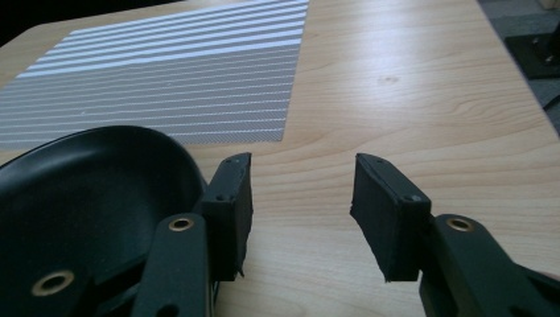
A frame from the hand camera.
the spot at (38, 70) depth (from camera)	442 mm
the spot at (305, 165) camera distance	211 mm
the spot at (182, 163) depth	194 mm
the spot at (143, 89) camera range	336 mm
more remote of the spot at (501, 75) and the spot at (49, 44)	the spot at (49, 44)
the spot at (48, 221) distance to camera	208 mm
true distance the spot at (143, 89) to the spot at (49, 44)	335 mm
